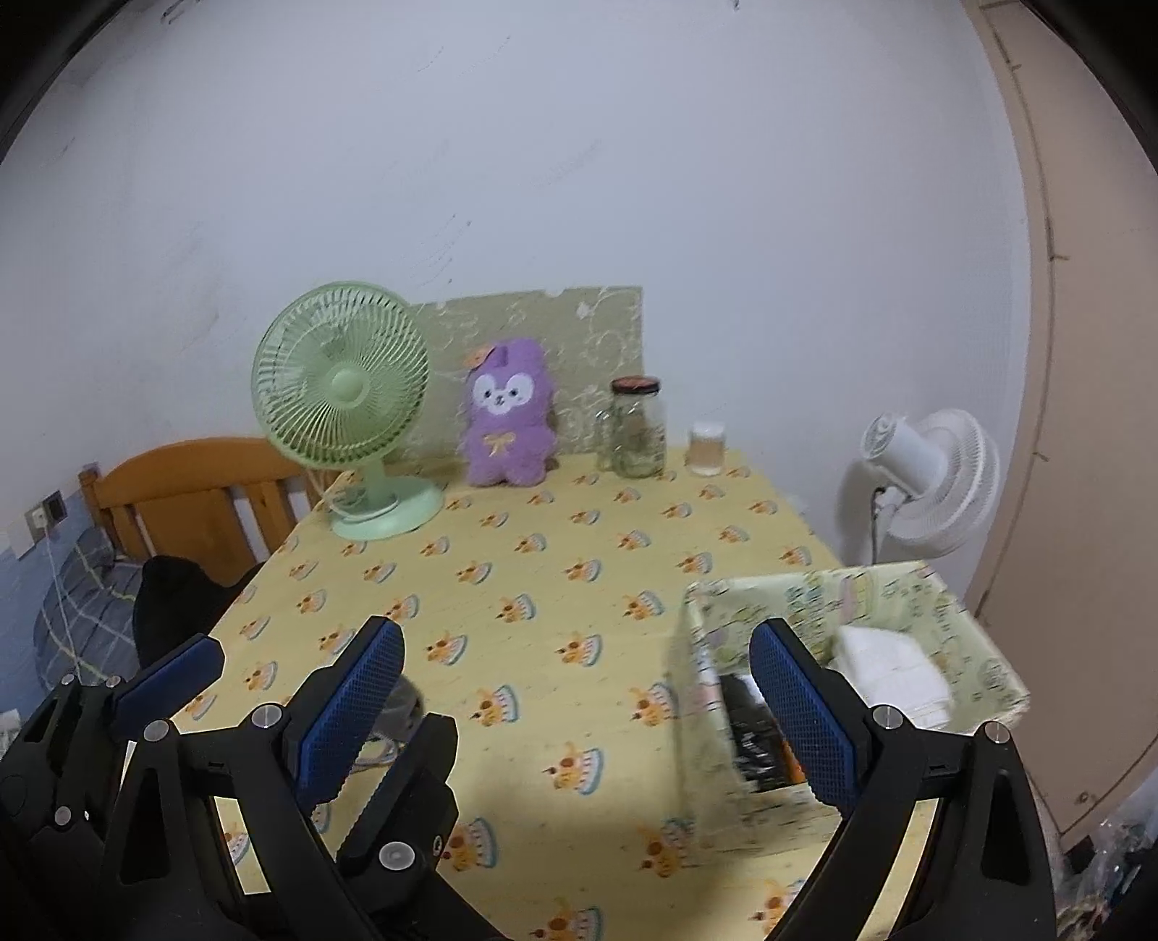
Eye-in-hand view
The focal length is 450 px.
[request] In relation to the white fan, is the wooden headboard near (199, 514) right or left in the image?
1) right 2) left
[reply] 2
[request] Is the purple plush toy too wide for the robot's fingers, which open to 3in?
1) No 2) Yes
[reply] 2
[request] Getting the wooden headboard near (199, 514) to the purple plush toy means moving it which way on screen, right or left?
1) right 2) left
[reply] 1
